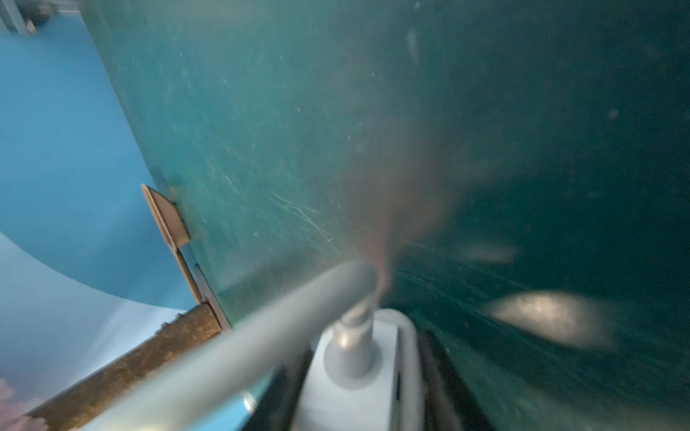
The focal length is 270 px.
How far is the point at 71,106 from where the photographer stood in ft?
1.486

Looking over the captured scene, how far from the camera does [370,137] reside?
0.288ft

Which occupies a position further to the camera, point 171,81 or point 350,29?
point 171,81

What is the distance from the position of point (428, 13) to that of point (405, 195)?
4.6cm

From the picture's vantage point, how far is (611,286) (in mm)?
55

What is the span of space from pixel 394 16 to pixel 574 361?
0.094 m

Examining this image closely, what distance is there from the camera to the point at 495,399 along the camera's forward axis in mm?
91

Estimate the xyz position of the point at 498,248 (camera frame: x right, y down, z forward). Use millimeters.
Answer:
(41, 8, 70)

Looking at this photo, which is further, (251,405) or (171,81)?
(251,405)

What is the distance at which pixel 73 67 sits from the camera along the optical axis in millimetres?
448

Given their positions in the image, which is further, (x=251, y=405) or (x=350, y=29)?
(x=251, y=405)

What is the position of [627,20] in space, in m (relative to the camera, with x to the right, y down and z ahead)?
(0.046, -0.029, 0.040)

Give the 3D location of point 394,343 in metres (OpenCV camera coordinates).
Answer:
(0.016, 0.038, 0.088)

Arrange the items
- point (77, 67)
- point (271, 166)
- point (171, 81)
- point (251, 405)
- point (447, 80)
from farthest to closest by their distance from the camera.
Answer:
1. point (251, 405)
2. point (77, 67)
3. point (171, 81)
4. point (271, 166)
5. point (447, 80)

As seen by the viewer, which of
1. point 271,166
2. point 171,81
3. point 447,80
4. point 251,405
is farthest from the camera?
point 251,405

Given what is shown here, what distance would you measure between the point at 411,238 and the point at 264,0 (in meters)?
0.100

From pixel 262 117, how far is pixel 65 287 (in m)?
0.562

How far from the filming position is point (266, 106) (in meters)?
0.127

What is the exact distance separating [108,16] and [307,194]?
0.345 m

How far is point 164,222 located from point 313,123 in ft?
1.296

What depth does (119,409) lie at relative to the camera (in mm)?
66

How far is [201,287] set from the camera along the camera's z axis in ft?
1.611

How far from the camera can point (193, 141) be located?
231mm
